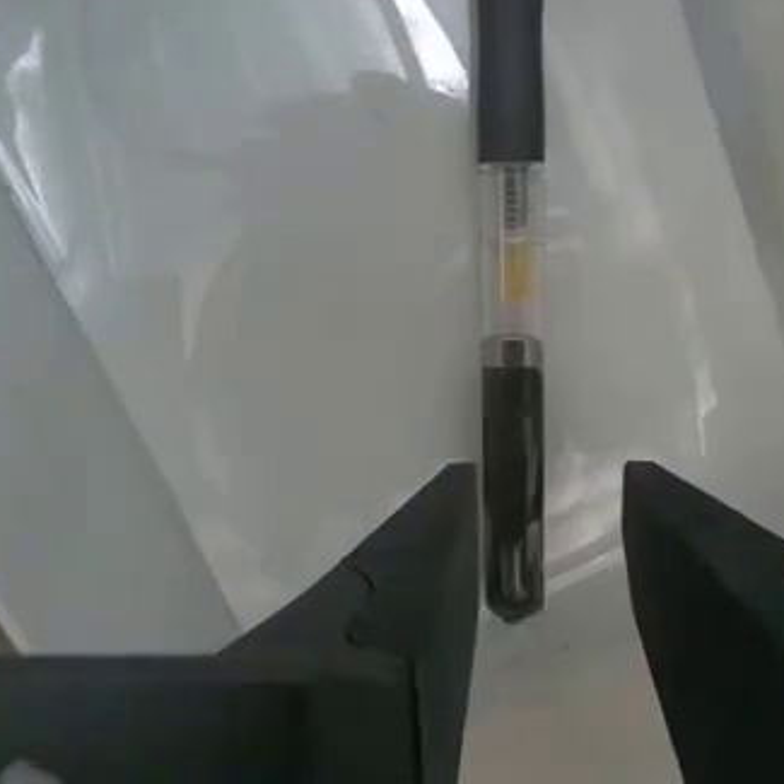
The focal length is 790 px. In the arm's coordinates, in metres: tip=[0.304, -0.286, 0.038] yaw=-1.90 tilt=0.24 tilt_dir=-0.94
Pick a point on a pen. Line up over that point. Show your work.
Pen: at (510, 278)
Spot straight below the gripper: (509, 427)
Error right in the picture ≈ 0.001 m
Error up in the picture ≈ 0.027 m
Picture right, in the arm's axes = (cos(yaw), sin(yaw)) = (cos(-1.90), sin(-1.90)) = (-0.323, -0.946)
Picture up, in the arm's axes = (-sin(yaw), cos(yaw)) = (0.946, -0.323)
Move = error right × picture right + error up × picture up = 0.001 × (-0.323, -0.946) + 0.027 × (0.946, -0.323) = (0.025, -0.010) m
New position = tip + move = (0.304, -0.286) + (0.025, -0.010) = (0.329, -0.296) m
Distance to move = √(0.025² + (-0.010)²) = 0.027 m
Lined up already (within 0.02 m)? 0.027 ≥ 0.02, so no
